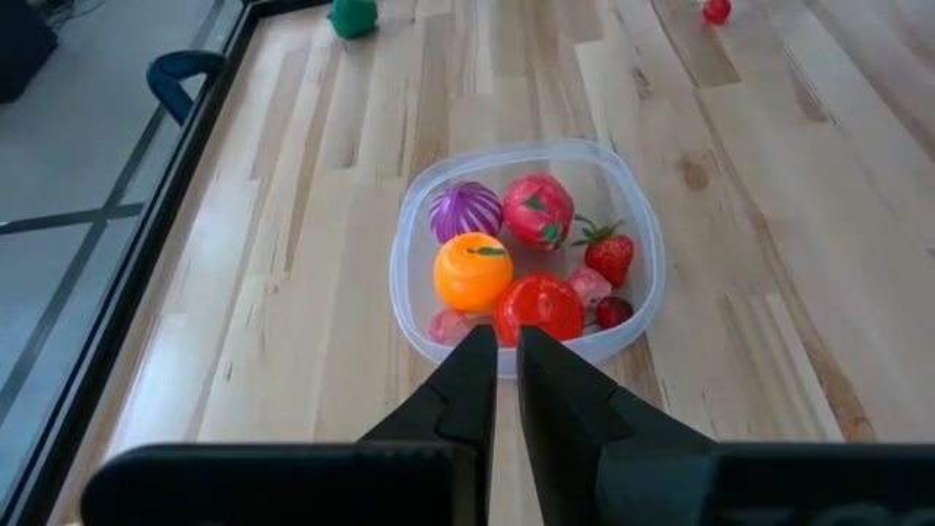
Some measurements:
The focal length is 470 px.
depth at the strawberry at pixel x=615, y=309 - 0.291 m.
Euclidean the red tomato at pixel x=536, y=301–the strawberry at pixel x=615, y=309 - 0.054 m.
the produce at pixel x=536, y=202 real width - 0.046 m.
